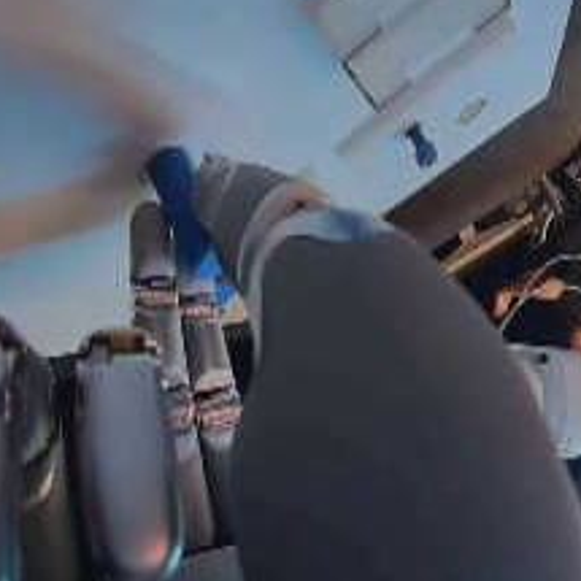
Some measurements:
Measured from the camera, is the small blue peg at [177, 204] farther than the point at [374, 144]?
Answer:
no
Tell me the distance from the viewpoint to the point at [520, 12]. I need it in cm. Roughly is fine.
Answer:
15
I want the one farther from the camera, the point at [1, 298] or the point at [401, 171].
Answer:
point at [401, 171]
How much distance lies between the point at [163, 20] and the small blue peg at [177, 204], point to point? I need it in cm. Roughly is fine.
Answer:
5
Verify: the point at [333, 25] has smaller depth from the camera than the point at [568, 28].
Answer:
yes
